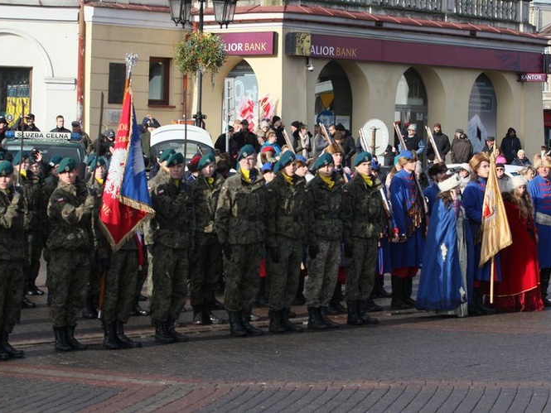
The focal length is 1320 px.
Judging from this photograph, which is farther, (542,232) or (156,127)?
(156,127)

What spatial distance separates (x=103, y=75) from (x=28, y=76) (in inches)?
66.6

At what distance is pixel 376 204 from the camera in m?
14.8

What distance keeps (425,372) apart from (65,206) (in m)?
3.67

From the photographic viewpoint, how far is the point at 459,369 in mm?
11579

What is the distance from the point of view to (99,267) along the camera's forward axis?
1358cm

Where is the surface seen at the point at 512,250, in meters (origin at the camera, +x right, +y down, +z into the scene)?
(2.92, 0.54, 16.18)

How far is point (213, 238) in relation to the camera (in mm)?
14374

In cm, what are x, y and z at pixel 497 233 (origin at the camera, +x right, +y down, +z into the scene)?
(265, 33, 1572)

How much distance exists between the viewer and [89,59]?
29.3 metres

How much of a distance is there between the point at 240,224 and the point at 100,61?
16.6 m

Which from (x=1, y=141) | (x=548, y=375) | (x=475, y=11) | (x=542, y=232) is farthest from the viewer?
(x=475, y=11)

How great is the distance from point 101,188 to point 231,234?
144 cm

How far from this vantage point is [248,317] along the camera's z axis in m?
13.8

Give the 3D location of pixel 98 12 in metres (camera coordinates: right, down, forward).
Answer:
(-3.94, -4.32, 29.27)

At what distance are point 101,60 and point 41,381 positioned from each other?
19.3 metres

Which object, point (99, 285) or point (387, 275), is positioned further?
point (387, 275)

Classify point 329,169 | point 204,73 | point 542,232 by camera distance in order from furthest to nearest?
point 204,73
point 542,232
point 329,169

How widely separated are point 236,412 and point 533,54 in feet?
99.6

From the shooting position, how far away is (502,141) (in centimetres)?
3507

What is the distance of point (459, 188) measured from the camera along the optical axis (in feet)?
51.3

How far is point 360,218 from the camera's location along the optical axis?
14.6m
